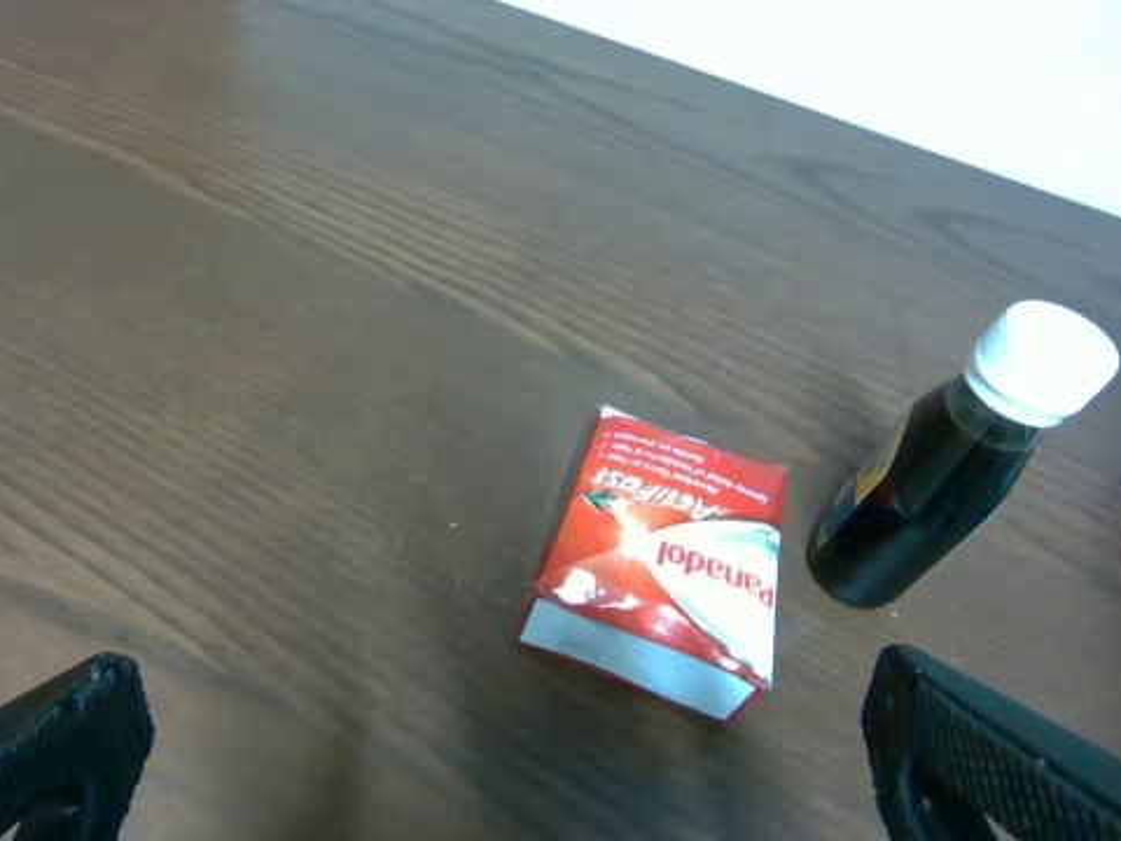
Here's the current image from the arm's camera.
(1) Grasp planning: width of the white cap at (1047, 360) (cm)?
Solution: 3.4cm
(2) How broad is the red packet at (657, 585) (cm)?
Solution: 6.7cm
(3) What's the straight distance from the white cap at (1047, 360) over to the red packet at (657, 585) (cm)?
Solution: 11.9cm
